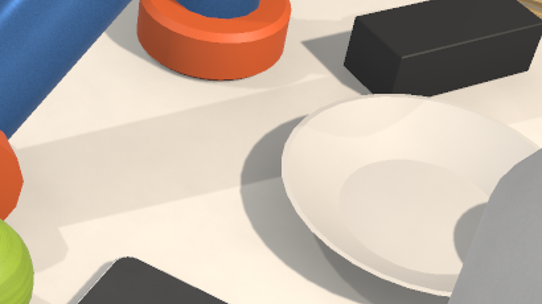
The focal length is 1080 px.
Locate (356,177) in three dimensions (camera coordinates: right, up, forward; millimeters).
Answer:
(47, -14, 609)

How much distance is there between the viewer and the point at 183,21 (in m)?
0.65

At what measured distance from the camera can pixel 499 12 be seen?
70.3 centimetres

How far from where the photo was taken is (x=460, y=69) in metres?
0.69

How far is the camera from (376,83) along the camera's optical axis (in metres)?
0.67

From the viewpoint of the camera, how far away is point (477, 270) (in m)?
0.24

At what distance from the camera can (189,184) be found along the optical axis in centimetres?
58.8

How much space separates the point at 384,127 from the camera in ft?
2.08

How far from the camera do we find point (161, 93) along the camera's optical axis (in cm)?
64.7

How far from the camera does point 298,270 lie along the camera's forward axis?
1.810ft
